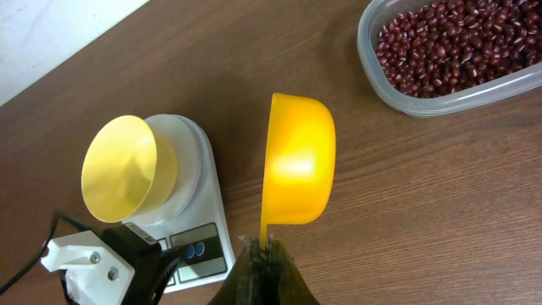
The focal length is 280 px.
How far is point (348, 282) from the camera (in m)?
0.258
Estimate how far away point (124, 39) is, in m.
0.501
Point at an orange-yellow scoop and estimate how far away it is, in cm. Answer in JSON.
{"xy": [300, 152], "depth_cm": 9.3}
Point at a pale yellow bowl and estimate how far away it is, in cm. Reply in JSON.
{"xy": [129, 176], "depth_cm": 35.0}
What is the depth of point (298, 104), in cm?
10.1
